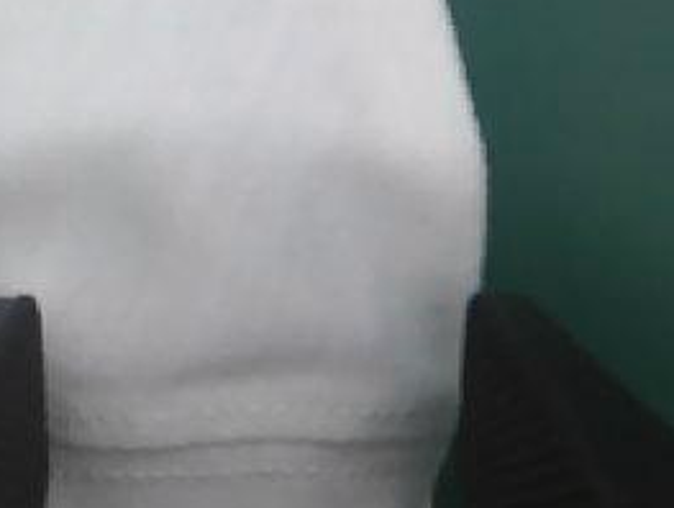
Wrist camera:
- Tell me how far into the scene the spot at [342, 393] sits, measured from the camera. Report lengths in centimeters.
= 13.9
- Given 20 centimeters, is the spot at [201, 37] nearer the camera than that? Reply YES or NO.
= YES
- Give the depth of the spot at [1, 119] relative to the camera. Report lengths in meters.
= 0.136
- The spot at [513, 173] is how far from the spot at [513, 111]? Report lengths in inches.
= 0.3
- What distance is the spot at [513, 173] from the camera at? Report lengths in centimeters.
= 15.2
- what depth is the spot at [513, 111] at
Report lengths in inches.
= 6.0
